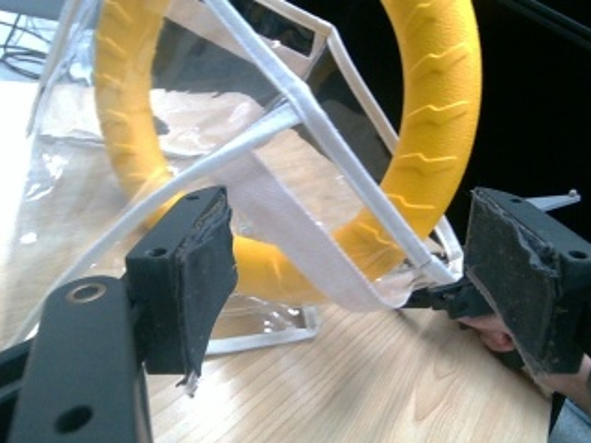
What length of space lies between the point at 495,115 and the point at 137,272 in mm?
1230

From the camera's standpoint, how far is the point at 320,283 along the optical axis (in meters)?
0.205

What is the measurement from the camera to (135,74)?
30.8 cm

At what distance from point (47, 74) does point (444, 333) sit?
42.9 cm

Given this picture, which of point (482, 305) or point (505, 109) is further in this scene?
point (505, 109)

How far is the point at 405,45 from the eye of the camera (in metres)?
0.208

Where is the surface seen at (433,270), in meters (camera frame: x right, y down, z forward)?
(0.073, 0.026, 0.207)

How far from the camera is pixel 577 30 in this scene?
3.056 ft

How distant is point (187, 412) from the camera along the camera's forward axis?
23.7 cm

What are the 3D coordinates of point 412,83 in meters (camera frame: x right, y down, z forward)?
(0.062, -0.073, 0.207)

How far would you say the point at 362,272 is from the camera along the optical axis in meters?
0.216

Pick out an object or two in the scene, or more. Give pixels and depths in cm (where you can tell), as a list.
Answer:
- bag (72,119): 36.2 cm
- ring (446,91)

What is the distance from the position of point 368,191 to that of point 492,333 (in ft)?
0.937

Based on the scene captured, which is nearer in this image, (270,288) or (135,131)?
(270,288)

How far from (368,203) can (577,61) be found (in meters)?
1.093

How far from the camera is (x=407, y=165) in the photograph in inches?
8.25

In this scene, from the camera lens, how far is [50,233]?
296 millimetres

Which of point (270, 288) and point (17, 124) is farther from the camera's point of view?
point (17, 124)
